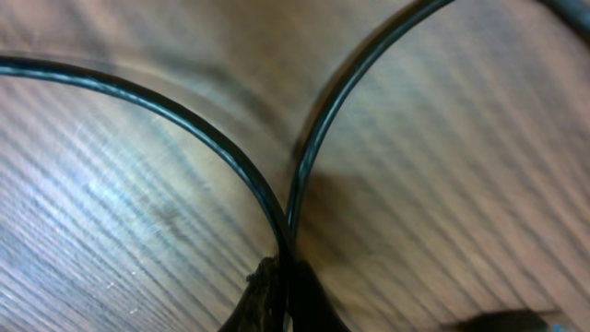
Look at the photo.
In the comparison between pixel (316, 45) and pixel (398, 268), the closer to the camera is pixel (316, 45).
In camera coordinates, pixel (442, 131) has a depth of 9.0 cm.
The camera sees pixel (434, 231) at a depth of 10.2 cm.
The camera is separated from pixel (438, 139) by 9.1 cm.
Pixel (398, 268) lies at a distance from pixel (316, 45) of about 8.0 cm.
